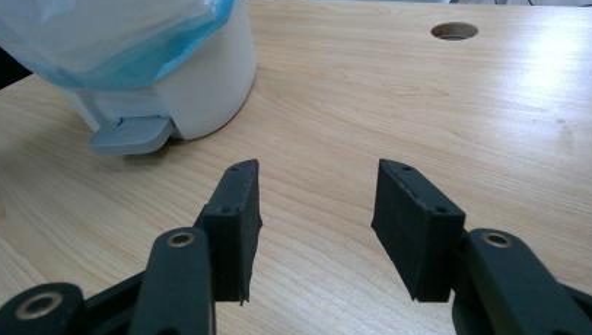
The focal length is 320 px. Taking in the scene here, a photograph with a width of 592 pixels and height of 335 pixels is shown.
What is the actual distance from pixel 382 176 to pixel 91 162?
29.7 cm

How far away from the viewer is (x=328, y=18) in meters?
0.455

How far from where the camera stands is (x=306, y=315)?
0.167 meters

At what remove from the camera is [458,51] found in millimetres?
332

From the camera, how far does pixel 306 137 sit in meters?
0.272

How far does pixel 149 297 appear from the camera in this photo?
5.3cm

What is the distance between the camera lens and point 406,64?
13.01 inches

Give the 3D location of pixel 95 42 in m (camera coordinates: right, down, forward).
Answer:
(-0.130, -0.081, 0.202)

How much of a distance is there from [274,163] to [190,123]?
0.287ft

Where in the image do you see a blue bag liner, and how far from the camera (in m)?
[114,37], 0.203 m

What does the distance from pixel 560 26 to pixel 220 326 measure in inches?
16.86

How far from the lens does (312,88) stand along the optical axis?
1.074ft

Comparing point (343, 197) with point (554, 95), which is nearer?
point (343, 197)

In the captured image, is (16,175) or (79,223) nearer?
(79,223)

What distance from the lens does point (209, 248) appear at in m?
0.073

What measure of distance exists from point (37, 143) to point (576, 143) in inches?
19.31

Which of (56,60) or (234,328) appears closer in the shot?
(234,328)

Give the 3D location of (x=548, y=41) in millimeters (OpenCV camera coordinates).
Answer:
(253, -127, 319)
